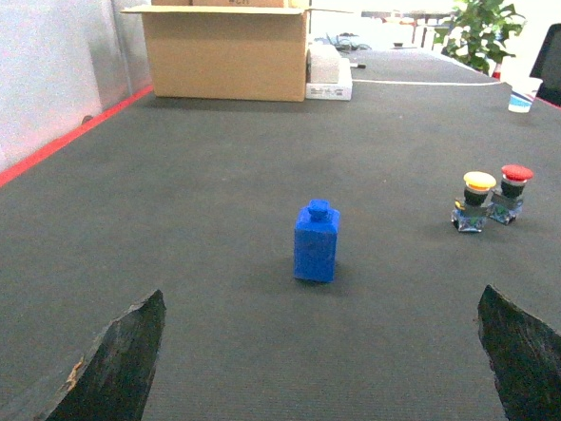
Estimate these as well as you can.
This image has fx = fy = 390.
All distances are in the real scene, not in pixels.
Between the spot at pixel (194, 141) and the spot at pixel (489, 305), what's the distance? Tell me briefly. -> About 83.4 centimetres, straight-line.
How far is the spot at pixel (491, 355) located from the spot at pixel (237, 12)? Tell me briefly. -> Around 103.7 centimetres, point to point.
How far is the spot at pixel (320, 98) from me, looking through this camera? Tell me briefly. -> The spot at pixel (320, 98) sits about 119.4 centimetres away.
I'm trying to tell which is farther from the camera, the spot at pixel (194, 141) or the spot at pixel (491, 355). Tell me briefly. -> The farther one is the spot at pixel (194, 141).
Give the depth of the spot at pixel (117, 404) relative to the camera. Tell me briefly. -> I'd say 7.6 centimetres.
